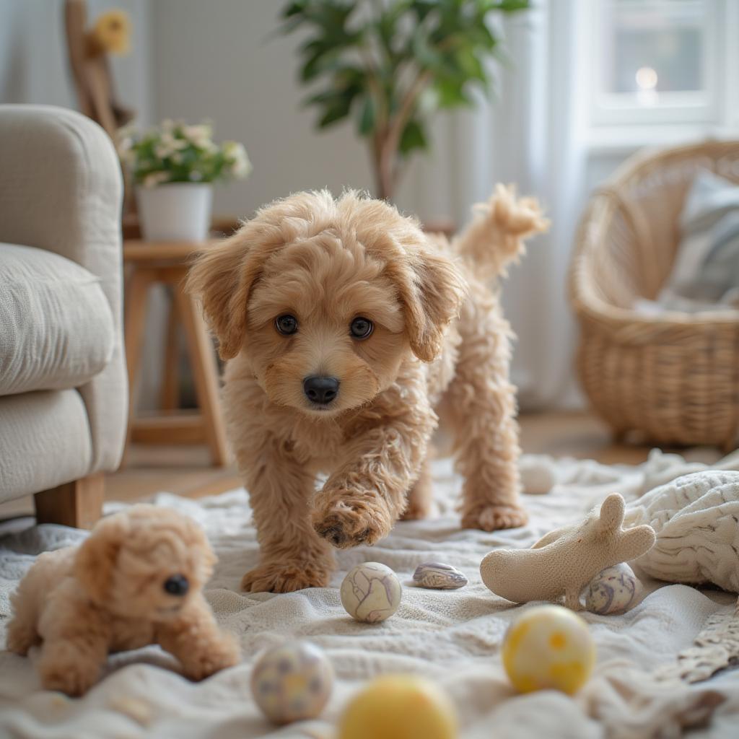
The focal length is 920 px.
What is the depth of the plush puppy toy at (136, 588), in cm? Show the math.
Opposite edges: (5, 642), (235, 642)
Physical size ~ 33.4 cm
Apparent size = 235 - 5 = 230 px
Depth = focal length * physical size / apparent size = 920 * 33.4 / 230 = 133.6 cm
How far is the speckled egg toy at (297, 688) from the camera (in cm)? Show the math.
Opposite edges: (249, 683), (334, 683)
Physical size ~ 11.2 cm
Apparent size = 334 - 249 = 85 px
Depth = focal length * physical size / apparent size = 920 * 11.2 / 85 = 121.2 cm
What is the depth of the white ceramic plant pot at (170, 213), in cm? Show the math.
Opposite edges: (137, 212), (211, 212)
Physical size ~ 28.5 cm
Apparent size = 211 - 137 = 74 px
Depth = focal length * physical size / apparent size = 920 * 28.5 / 74 = 354.3 cm
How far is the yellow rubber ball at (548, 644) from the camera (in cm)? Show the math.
Opposite edges: (501, 649), (595, 649)
Physical size ~ 12.9 cm
Apparent size = 595 - 501 = 94 px
Depth = focal length * physical size / apparent size = 920 * 12.9 / 94 = 126.3 cm
